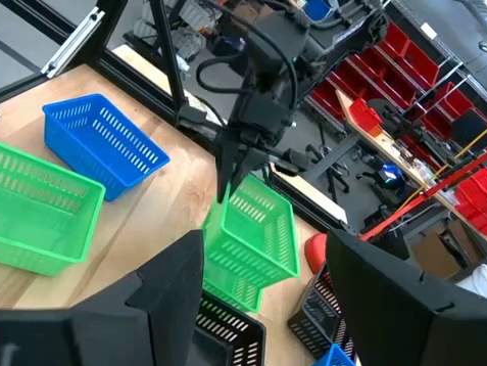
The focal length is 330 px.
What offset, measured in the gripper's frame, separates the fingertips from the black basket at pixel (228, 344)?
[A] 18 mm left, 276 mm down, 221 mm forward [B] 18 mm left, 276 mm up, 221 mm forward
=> A
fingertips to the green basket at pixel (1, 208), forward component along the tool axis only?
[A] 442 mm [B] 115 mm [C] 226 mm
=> C
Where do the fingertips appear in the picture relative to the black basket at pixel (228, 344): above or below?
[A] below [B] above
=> B
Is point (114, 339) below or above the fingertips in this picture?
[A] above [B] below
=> B
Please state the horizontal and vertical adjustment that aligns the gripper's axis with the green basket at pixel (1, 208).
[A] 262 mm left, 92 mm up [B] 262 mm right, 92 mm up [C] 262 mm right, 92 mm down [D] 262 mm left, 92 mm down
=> D
